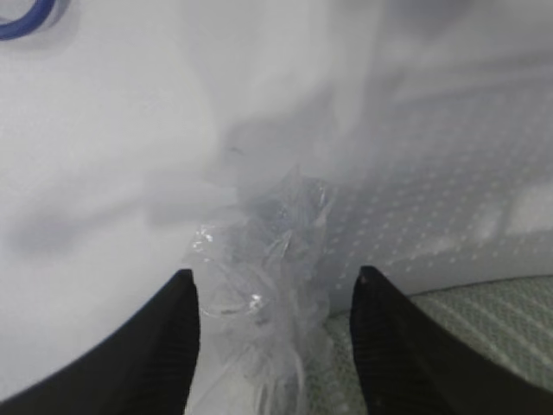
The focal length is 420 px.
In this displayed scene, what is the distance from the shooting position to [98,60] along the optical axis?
0.133 metres

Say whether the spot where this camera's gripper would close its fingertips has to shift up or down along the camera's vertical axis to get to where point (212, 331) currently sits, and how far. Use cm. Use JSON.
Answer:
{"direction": "down", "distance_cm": 3.3}

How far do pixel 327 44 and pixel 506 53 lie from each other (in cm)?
7.1

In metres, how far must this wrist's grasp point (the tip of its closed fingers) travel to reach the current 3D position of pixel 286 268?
0.053

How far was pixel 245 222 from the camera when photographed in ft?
0.535

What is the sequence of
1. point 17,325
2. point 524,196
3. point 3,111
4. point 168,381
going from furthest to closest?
point 524,196
point 17,325
point 3,111
point 168,381

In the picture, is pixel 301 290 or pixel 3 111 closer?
pixel 3 111

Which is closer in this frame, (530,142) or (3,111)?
(3,111)

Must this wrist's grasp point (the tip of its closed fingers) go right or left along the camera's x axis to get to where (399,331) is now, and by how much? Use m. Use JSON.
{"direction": "right", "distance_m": 0.025}

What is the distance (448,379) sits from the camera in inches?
2.69

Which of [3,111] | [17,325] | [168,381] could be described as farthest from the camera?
[17,325]

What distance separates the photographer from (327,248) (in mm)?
175

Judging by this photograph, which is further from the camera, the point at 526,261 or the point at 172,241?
the point at 526,261

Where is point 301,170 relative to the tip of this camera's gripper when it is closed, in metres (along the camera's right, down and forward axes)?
(0.010, -0.033, 0.039)

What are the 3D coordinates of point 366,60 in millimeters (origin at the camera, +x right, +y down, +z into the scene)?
(31, -46, 151)

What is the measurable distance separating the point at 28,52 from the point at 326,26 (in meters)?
0.093

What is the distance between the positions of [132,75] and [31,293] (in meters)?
0.087

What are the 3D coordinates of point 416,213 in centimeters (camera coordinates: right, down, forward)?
(5.8, 0.9, 17.8)

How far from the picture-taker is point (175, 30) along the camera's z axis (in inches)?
5.31

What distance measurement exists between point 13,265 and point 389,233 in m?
0.143

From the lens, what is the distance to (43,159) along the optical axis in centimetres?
14.0

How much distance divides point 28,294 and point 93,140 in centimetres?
6.3

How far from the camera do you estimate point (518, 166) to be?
18.0cm

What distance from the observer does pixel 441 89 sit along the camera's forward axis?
16.1cm

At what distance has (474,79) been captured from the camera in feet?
0.532

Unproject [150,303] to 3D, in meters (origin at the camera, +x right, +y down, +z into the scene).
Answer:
(-0.029, 0.025, 0.096)

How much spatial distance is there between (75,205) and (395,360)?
115mm
